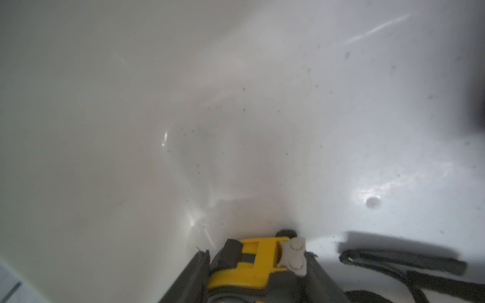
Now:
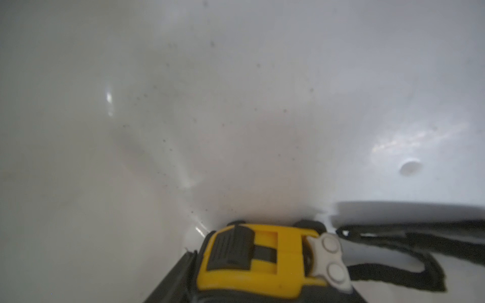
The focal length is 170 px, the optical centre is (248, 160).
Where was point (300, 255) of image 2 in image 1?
moved
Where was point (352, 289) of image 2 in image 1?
on the gripper
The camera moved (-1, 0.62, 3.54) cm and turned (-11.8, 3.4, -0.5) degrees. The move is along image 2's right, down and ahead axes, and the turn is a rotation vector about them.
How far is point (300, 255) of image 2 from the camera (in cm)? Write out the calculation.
Same point in image 1: it moved, so can't triangulate
Depth by eye: about 6.4 cm
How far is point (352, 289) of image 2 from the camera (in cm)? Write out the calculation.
Same point in image 1: it moves with the camera, so can't triangulate
Depth by eye: about 6.2 cm
